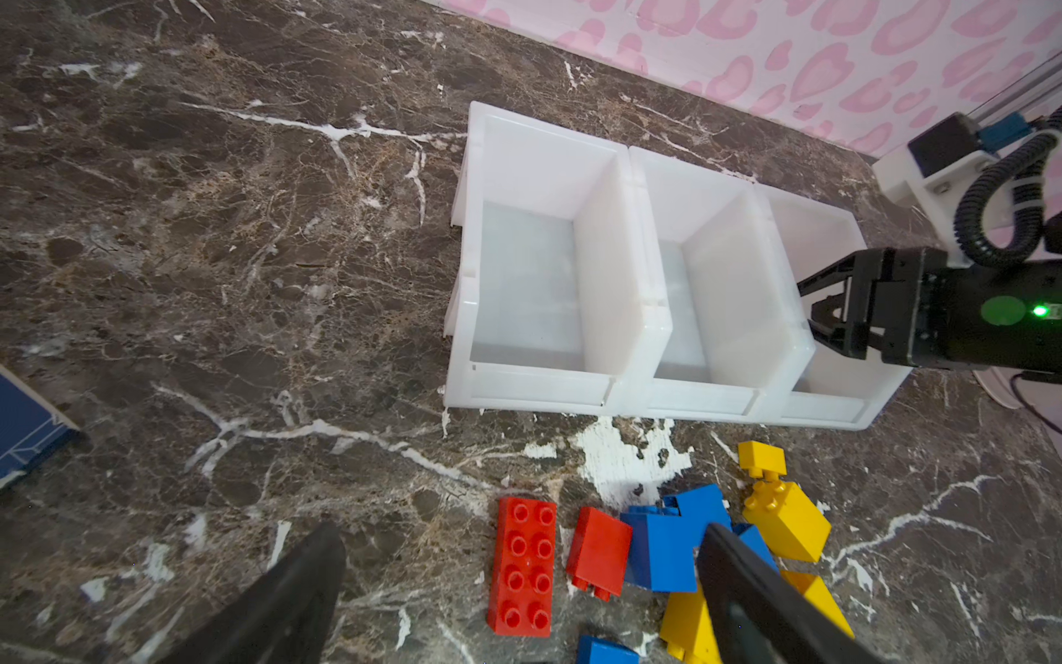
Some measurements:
(1) To put a marker next to the long red lego seen at (521, 586) on the side farthest from the yellow brick seen at (783, 513), should it go on the right or left of the long red lego seen at (521, 586) in the photo?
Solution: Left
(2) If the goal is to get the yellow brick seen at (783, 513) farther from the photo's vertical midline, should I tap its left or right side?
Solution: Left
